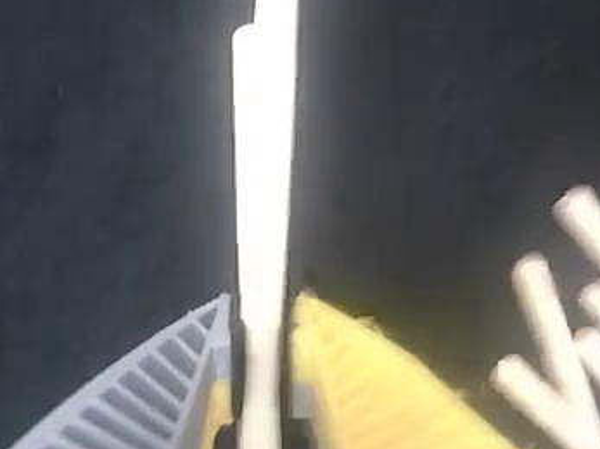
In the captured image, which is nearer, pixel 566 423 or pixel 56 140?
pixel 56 140

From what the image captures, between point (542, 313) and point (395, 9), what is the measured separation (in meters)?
0.061

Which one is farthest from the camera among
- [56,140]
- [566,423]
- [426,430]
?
[566,423]

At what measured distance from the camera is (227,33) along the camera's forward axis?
0.415ft

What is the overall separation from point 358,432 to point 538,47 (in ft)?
0.240

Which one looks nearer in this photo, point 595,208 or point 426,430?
point 426,430

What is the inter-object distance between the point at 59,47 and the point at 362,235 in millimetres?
58

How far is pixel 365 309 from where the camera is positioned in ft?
0.459

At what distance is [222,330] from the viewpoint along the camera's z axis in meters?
0.119

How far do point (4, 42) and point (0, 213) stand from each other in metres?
0.027

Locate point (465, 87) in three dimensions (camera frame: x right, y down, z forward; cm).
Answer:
(2.8, -2.3, 13.3)

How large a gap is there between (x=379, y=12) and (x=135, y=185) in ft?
0.161

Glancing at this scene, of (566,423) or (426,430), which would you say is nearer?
(426,430)

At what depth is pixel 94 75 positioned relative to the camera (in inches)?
4.94

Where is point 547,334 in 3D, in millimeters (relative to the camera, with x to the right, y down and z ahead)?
(46, 20, 145)

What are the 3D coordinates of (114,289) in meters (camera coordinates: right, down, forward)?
(-0.031, 0.011, 0.133)

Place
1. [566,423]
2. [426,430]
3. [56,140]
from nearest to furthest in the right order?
[426,430]
[56,140]
[566,423]

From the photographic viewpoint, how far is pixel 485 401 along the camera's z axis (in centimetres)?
14.7

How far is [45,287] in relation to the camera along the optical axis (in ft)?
0.434

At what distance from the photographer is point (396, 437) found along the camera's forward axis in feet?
0.323

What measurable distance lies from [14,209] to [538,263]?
0.091 metres

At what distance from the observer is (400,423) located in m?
0.101

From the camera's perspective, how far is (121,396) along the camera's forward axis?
0.344ft
